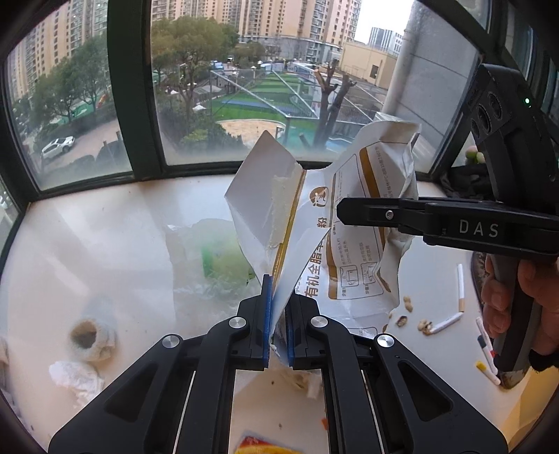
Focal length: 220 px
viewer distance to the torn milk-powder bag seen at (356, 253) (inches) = 5.8
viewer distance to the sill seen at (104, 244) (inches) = 11.8
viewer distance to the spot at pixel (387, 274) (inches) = 5.2
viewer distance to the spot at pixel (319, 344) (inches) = 2.8
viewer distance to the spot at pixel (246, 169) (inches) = 6.8
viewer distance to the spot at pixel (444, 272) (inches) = 13.7
